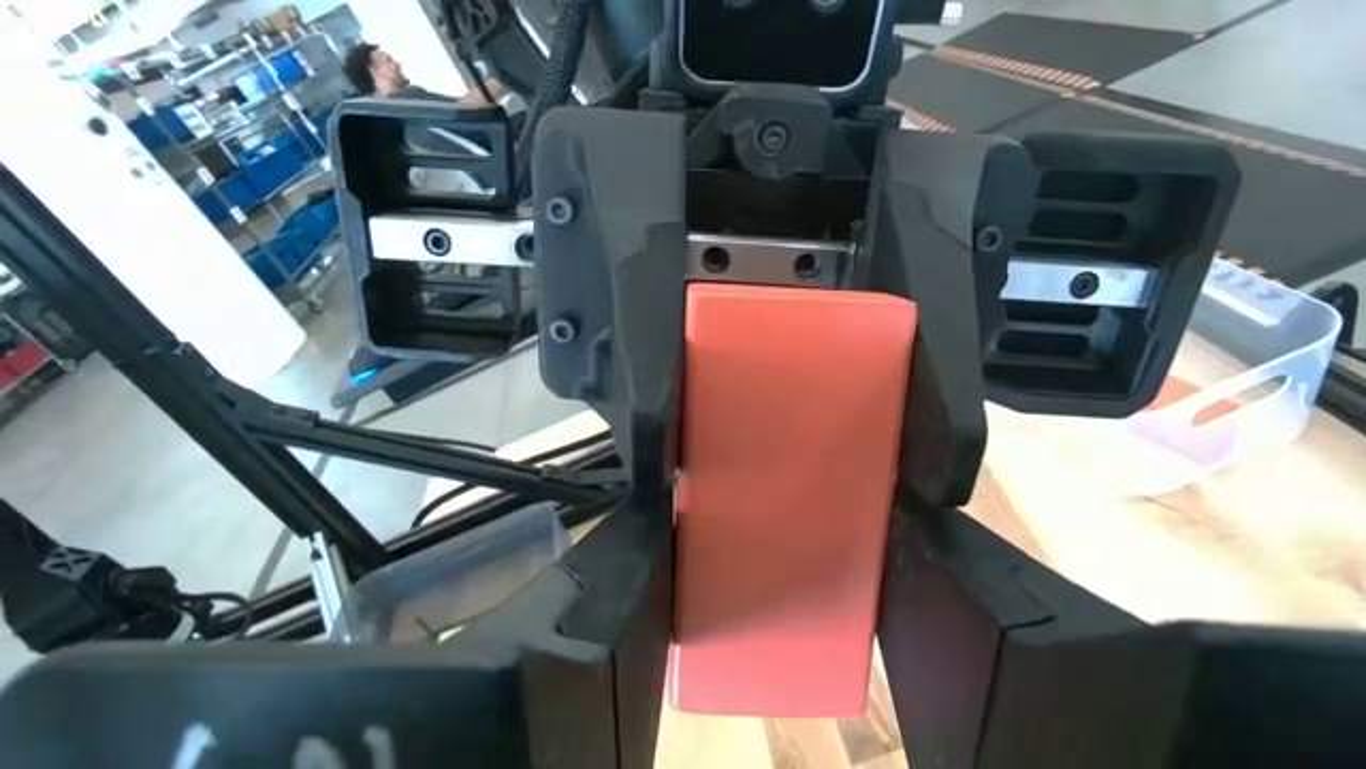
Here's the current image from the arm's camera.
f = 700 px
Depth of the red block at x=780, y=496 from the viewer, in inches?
3.7

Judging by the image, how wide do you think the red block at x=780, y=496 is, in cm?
2.9

